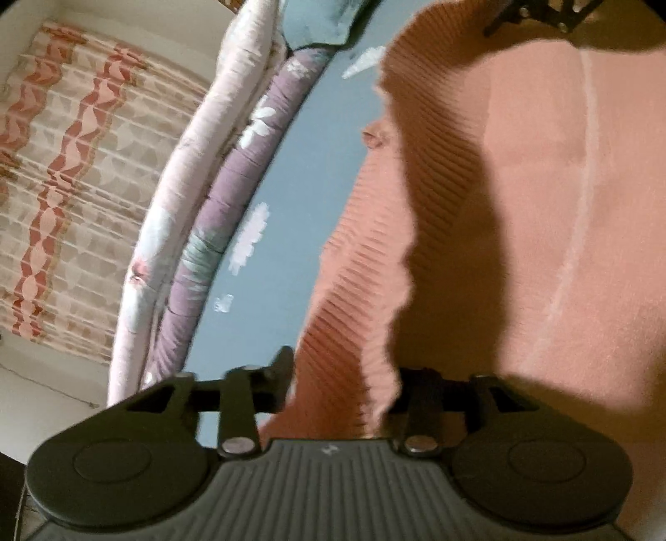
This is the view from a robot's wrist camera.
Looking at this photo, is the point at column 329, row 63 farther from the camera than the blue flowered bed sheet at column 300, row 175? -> Yep
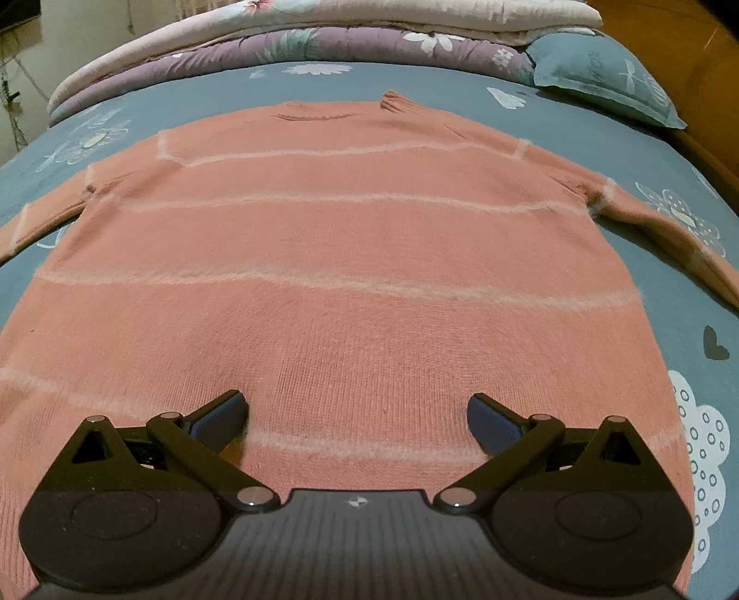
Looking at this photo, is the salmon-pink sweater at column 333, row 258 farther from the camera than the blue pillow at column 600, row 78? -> Nope
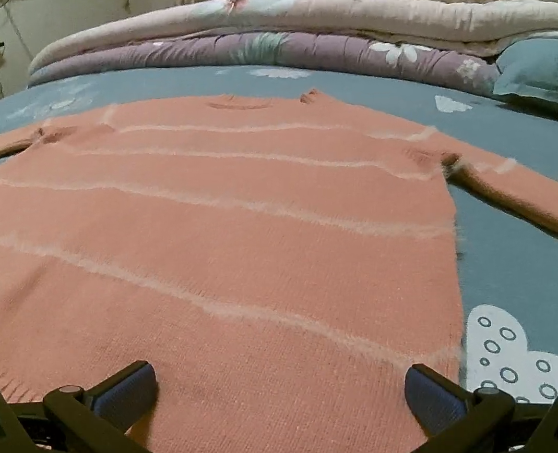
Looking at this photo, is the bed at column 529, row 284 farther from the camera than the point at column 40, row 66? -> Nope
